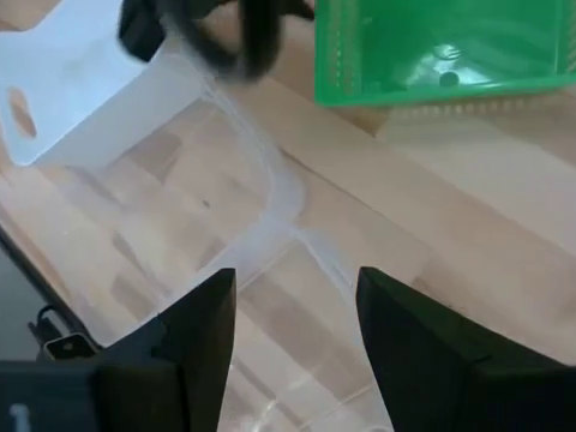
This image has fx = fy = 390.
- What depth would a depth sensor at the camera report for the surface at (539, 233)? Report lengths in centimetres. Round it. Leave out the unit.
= 25
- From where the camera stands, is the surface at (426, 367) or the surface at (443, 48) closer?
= surface at (426, 367)
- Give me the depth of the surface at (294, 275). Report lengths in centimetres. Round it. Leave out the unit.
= 31
